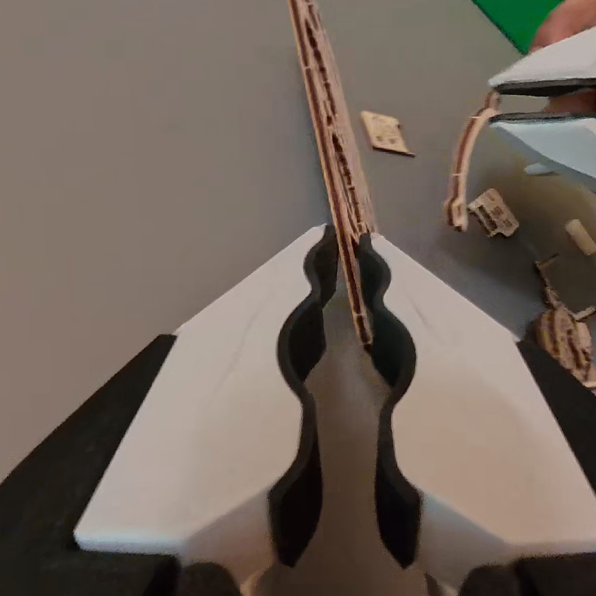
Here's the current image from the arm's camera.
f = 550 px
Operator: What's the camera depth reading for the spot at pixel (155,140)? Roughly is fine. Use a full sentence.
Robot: In this image, the depth of the spot at pixel (155,140) is roughly 8 in.
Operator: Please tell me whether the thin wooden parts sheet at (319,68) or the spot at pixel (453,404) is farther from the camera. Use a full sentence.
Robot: Of the thin wooden parts sheet at (319,68) and the spot at pixel (453,404), the one with the larger depth is the thin wooden parts sheet at (319,68).
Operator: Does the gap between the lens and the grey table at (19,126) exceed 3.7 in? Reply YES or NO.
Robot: YES
